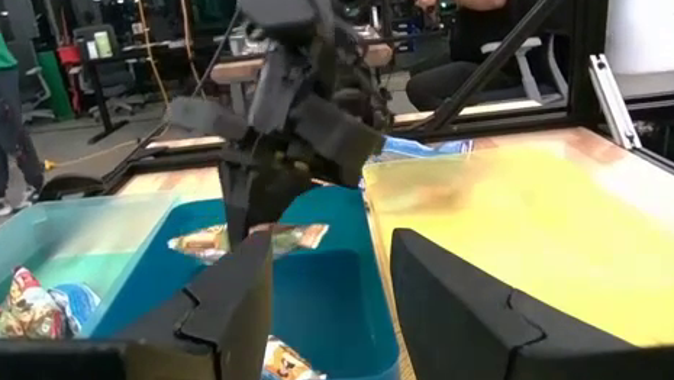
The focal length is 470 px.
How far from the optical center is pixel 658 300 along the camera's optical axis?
0.30m

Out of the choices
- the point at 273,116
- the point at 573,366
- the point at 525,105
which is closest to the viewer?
the point at 573,366

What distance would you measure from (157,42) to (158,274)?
13.669ft

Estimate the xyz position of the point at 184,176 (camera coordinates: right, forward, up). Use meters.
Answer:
(-0.247, 0.740, 0.022)

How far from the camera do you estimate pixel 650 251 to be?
1.162 feet

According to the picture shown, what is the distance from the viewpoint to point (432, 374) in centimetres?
8.6

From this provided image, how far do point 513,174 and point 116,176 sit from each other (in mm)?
574

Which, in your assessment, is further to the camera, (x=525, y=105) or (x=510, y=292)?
(x=525, y=105)

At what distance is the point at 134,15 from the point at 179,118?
4.50 meters

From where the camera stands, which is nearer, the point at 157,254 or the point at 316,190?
the point at 157,254

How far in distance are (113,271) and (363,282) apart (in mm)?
268

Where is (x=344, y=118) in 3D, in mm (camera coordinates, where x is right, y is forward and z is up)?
(4, 326, 50)

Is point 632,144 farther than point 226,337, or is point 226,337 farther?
point 632,144

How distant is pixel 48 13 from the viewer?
4.08 metres

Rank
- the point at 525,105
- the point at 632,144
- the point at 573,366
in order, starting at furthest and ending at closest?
the point at 525,105 > the point at 632,144 > the point at 573,366

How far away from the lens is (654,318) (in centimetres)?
30.8

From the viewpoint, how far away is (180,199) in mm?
497

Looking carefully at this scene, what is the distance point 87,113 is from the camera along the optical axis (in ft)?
14.38

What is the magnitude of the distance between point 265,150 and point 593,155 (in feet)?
1.65

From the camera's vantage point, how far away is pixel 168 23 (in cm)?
414.2

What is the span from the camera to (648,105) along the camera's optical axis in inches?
29.26

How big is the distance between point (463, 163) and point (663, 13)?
10.623 ft

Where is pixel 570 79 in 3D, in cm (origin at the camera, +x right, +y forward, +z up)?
(35.5, 74.6, 17.1)
